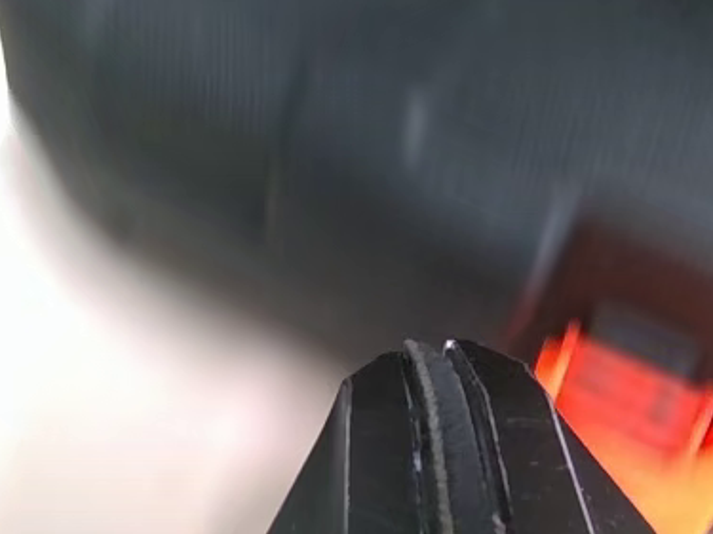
In this picture, how far from the camera is the surface at (622, 128)? Answer: 10.3cm.
So how far away from us is the orange latch at (643, 403) in this picture? Answer: 9.7cm from the camera.
I'd like the distance from the camera to the surface at (508, 200). Answer: 9.5cm or so.
Depth reading at the surface at (455, 21)? Answer: It's roughly 11.2cm from the lens.
